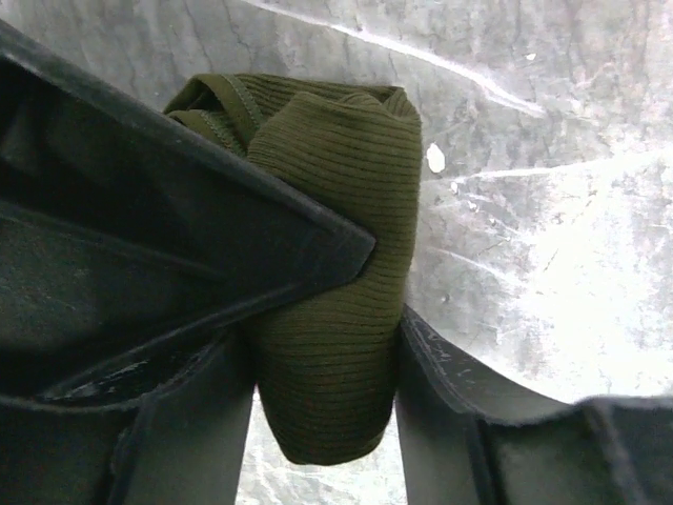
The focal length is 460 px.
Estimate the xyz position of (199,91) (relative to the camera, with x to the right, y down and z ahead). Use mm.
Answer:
(-37, -44, 124)

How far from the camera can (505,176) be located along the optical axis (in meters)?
0.136

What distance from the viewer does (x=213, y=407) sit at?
94mm

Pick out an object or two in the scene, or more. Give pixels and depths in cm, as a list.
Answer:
- underwear (363, 158): 10.3 cm

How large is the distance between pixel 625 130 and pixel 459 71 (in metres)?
0.051

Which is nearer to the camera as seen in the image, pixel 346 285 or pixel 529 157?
pixel 346 285

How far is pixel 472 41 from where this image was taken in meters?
0.128

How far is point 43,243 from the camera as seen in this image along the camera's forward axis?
79 millimetres

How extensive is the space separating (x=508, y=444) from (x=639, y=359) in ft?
0.421

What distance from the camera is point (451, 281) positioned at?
14.7cm

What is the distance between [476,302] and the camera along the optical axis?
5.82 inches

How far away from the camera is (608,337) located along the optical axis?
0.145 metres

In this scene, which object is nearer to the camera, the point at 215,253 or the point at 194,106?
the point at 215,253

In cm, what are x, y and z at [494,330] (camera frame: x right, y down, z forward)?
(5.3, 2.6, 14.9)

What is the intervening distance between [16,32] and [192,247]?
0.044m

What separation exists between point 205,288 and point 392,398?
59mm

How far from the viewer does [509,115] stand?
0.131m
